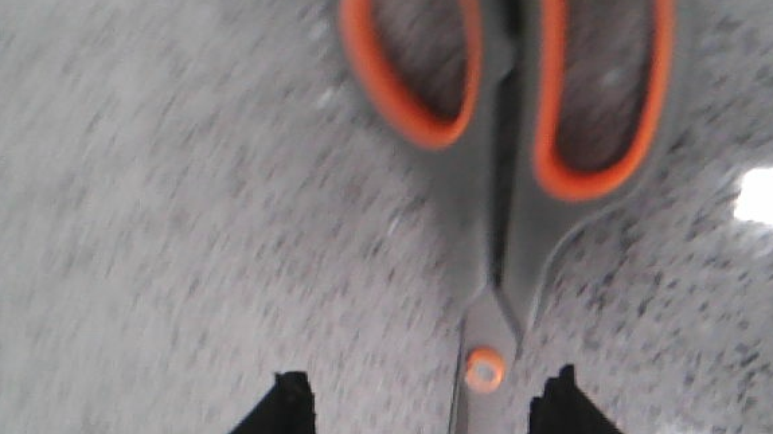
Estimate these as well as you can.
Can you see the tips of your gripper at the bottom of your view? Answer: Yes, two dark gripper tips show at the bottom edge.
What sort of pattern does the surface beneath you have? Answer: Speckled, like granite.
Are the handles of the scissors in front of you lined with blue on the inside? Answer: No, they're lined with orange.
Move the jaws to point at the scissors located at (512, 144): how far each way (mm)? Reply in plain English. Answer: 21 millimeters right and 39 millimeters up, roughly.
